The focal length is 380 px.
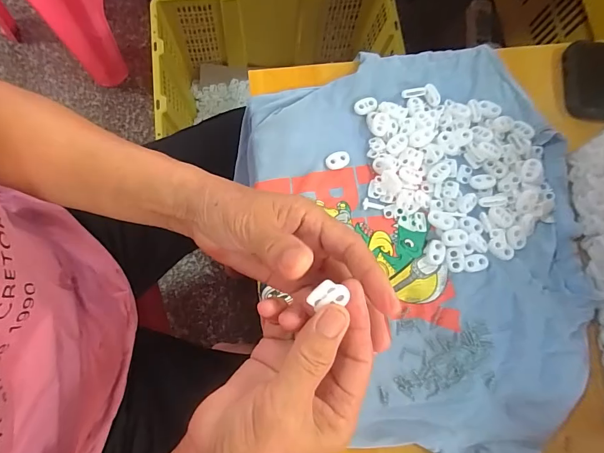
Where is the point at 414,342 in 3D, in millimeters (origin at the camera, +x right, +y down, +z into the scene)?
(96, 101, 339)

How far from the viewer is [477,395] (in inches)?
13.04

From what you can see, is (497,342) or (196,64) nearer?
(497,342)

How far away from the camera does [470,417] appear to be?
32.3 cm

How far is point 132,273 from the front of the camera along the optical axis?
453mm

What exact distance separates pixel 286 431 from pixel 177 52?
0.797m

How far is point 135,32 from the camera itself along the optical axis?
98.4 centimetres

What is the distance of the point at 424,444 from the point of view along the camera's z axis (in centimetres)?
31.3

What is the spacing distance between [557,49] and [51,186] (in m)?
0.495

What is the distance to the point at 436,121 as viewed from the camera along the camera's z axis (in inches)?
14.72

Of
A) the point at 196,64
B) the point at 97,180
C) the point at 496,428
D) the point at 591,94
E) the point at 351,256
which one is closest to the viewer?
the point at 351,256

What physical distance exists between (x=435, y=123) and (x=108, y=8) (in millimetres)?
1013

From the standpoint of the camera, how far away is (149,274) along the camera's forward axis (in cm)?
47.8

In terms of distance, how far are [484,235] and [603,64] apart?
212 millimetres

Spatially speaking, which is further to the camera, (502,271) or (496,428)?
(502,271)

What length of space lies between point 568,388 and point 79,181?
16.87 inches

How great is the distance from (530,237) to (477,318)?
89mm

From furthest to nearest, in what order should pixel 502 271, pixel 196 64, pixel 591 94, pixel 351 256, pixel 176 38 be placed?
pixel 196 64 → pixel 176 38 → pixel 591 94 → pixel 502 271 → pixel 351 256

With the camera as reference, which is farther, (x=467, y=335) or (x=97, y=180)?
(x=467, y=335)

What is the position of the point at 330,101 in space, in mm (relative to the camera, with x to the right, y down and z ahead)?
(26, -122, 372)

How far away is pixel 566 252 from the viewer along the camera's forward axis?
1.200 feet

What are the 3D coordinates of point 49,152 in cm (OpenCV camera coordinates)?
(-19.5, -5.7, 27.5)

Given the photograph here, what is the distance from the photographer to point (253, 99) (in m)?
0.372
